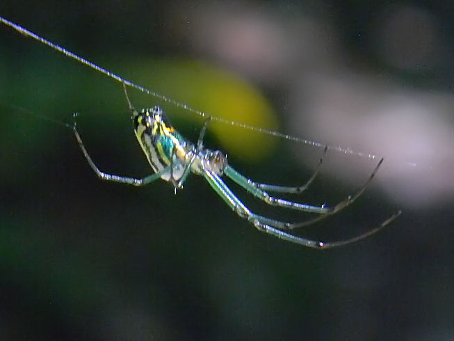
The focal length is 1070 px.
Estimate how far from the lens the spider at column 214, row 168 is.
about 7.2 cm
Estimate how far from the lens the point at column 172, row 148 is.
about 6.9 cm
Estimate how far from the lens the point at column 155, row 113 is.
about 6.9 cm
Estimate how far from the lens the point at column 154, row 152 is.
about 6.9 cm
Estimate how far from the lens the point at column 196, row 159 is.
about 7.1 cm
What's the as-the-crow-flies distance from the point at column 172, row 148 to the spider at column 214, row 168?
about 0.4 cm
Now find how far the point at column 154, row 152 is from the point at column 196, row 159.
about 0.3 cm
